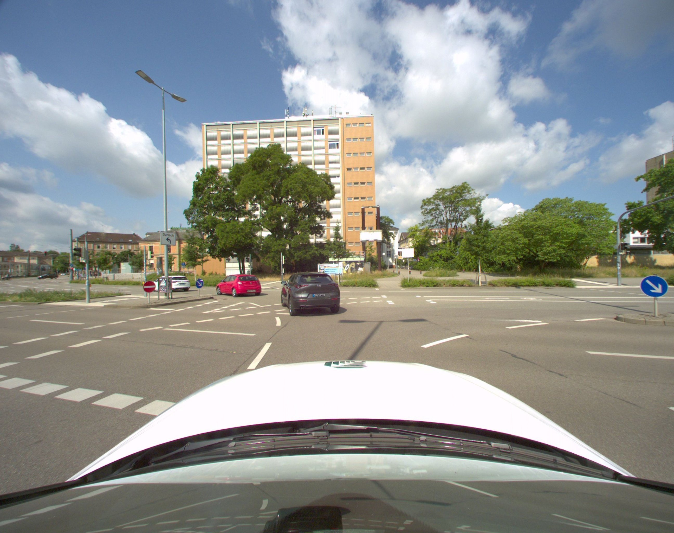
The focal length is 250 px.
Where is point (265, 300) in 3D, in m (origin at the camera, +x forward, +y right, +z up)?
(13.95, -4.23, -1.93)

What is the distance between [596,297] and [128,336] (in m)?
18.7

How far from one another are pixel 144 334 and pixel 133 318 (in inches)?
148

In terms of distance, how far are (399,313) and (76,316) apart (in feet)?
41.5

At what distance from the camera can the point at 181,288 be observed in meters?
21.6

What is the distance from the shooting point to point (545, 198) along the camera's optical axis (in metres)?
26.9

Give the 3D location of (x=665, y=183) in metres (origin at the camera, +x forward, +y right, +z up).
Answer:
(27.08, 34.75, 8.65)

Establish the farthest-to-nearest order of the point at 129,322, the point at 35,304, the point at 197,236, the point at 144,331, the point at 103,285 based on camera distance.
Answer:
the point at 103,285
the point at 197,236
the point at 35,304
the point at 129,322
the point at 144,331

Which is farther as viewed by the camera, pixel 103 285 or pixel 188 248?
pixel 103 285

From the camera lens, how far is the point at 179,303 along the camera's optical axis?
13357 mm

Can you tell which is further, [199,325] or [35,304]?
[35,304]

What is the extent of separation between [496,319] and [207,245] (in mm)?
36407

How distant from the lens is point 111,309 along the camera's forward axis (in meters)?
11.7

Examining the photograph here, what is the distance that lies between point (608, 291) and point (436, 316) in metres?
15.3

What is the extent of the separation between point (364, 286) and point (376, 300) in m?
9.81

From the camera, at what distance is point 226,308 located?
1130 cm

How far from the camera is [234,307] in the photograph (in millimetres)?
11441

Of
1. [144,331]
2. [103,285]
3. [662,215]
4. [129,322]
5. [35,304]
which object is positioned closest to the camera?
[144,331]

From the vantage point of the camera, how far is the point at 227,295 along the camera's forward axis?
59.6 ft

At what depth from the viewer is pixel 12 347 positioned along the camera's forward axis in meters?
5.57

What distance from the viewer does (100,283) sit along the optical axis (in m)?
41.3

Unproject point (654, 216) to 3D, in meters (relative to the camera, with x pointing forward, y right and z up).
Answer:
(27.13, 33.63, 5.16)

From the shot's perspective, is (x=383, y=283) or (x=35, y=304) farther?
(x=383, y=283)
